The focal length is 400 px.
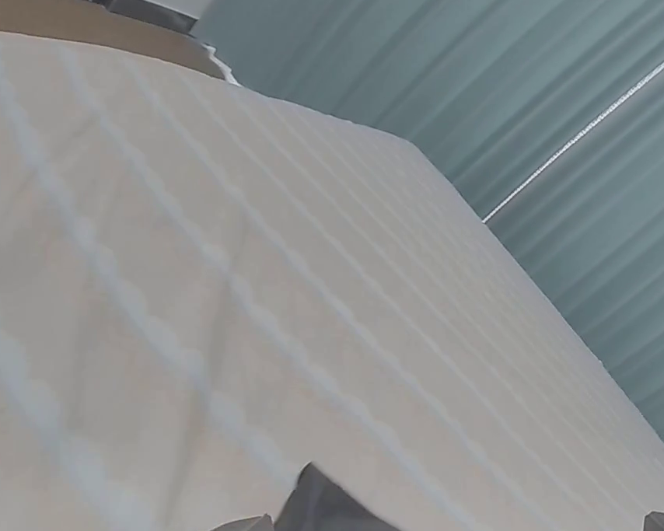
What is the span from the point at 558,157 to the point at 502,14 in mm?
576

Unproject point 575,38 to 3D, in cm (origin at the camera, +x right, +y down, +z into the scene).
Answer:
(78.6, -84.1, 116.3)

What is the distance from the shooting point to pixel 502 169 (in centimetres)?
137.1

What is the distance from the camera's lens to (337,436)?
0.790 ft

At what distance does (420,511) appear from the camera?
22.8cm

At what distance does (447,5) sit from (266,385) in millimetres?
1611

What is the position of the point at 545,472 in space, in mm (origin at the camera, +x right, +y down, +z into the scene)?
(220, 223, 353)

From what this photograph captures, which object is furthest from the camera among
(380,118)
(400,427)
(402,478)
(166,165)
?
(380,118)

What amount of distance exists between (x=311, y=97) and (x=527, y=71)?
0.873 metres

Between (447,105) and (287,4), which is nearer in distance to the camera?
(447,105)

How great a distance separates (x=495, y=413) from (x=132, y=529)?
0.350 meters

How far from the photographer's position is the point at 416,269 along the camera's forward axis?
0.511 metres

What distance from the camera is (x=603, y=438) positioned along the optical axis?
0.539 metres

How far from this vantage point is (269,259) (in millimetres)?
332

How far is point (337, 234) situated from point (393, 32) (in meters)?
1.386

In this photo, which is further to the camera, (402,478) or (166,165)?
(166,165)

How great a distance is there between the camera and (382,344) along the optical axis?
1.131 ft

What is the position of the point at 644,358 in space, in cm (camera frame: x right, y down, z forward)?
(118.4, 33.5, 120.4)

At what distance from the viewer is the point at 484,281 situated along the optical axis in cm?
68.2

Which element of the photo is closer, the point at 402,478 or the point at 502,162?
the point at 402,478

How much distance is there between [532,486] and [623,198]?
127.0 cm

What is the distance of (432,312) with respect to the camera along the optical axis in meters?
0.455

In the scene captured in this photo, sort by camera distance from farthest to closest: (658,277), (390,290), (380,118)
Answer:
(380,118), (658,277), (390,290)
